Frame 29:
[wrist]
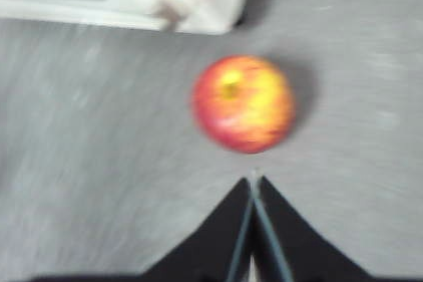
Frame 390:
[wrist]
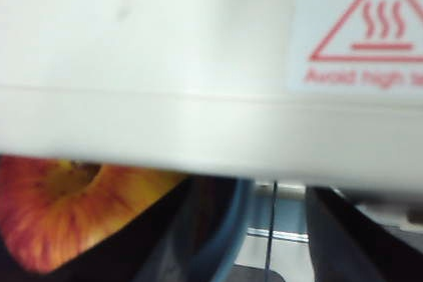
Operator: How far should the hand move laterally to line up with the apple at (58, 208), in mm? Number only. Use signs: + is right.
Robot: -64
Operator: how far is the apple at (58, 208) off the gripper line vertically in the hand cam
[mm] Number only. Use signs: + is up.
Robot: -13
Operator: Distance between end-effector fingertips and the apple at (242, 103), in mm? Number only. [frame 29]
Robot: 194
